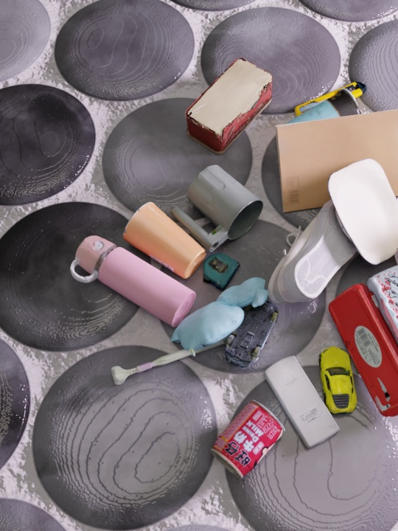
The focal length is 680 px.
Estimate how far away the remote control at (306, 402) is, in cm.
101.4
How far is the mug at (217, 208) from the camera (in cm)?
112.1
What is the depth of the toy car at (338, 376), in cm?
102.2
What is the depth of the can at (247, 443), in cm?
96.7
